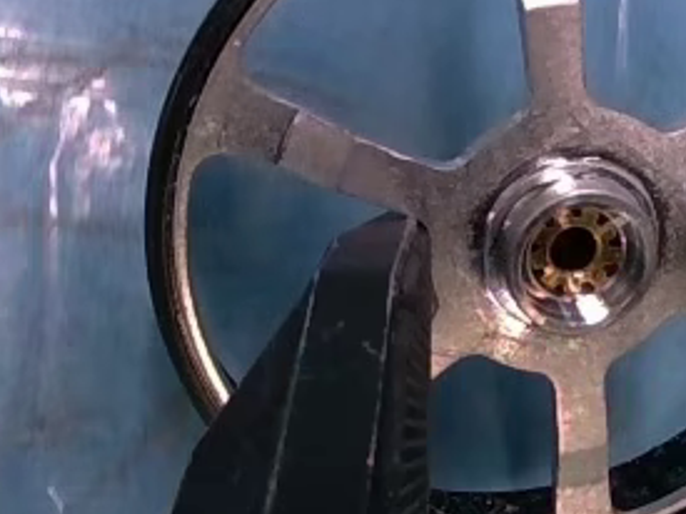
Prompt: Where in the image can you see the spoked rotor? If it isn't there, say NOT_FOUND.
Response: 535,188

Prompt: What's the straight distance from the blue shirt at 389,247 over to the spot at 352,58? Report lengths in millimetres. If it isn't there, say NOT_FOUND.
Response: NOT_FOUND

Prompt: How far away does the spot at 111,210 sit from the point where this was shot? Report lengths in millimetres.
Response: 121

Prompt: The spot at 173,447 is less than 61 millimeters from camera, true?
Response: no

